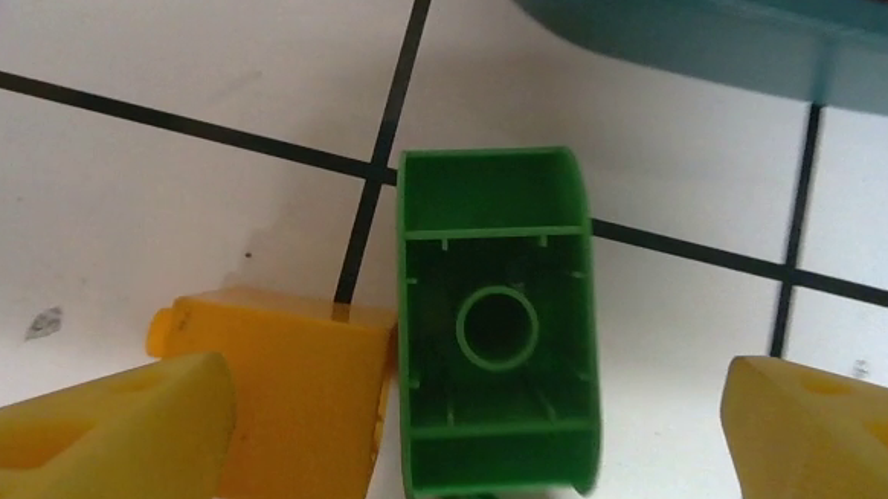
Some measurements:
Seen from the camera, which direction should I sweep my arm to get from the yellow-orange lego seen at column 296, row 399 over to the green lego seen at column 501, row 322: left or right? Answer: right
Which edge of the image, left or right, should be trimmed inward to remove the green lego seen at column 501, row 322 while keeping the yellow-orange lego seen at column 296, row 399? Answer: right
